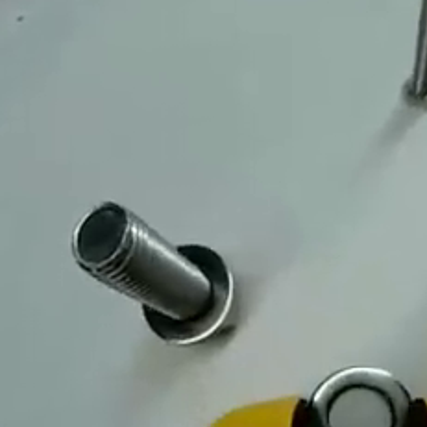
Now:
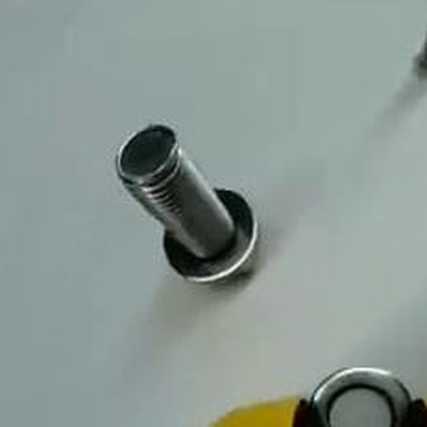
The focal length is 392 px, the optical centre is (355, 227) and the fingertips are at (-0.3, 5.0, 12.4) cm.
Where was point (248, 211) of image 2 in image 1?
[222, 267]
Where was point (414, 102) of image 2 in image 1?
[404, 132]
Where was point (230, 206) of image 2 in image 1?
[202, 264]
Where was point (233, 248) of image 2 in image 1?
[212, 307]
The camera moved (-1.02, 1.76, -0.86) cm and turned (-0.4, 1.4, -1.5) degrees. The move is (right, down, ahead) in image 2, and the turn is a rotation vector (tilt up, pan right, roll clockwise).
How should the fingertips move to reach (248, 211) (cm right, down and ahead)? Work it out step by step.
Same point in image 1: (222, 267)
Lens distortion: small
With the camera's turn undone = (222, 267) rotated by (0.4, -1.4, 1.5) degrees = (210, 261)
Parallax in y = 261 - 211 = 50 px
Pixels from centre = 261 - 227 = 34 px
Depth = (focal length * move down - pixels from centre * move ahead) / parallax = (392 * 1.76 - 34 * (-0.86)) / 50 = (689.92 - (-29.24)) / 50 = 719.16 / 50 = 14.4 cm
Right of the camera = (x - centre x) * depth / focal length = (248 - 355) * 14.4 / 392 = -3.9 cm
Down from the camera = (y - centre y) * depth / focal length = (211 - 227) * 14.4 / 392 = -0.6 cm
From the fingertips = (right, down, depth) - fingertips = (-3.9, -0.6, 14.4) - (-0.3, 5.0, 12.4) = (-3.6, -5.6, 2.0) cm
Between the fingers? no
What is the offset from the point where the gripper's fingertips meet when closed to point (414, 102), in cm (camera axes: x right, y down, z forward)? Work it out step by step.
Same point in image 1: (404, 132)
Lens distortion: too large to triangulate
Depth by eye ≈ 17.7 cm
Right of the camera ≈ 2.8 cm
Down from the camera ≈ -5.9 cm
From the fingertips = (right, down, depth) - fingertips = (2.8, -5.9, 17.7) - (-0.3, 5.0, 12.4) = (3.1, -10.9, 5.3) cm
Between the fingers? no
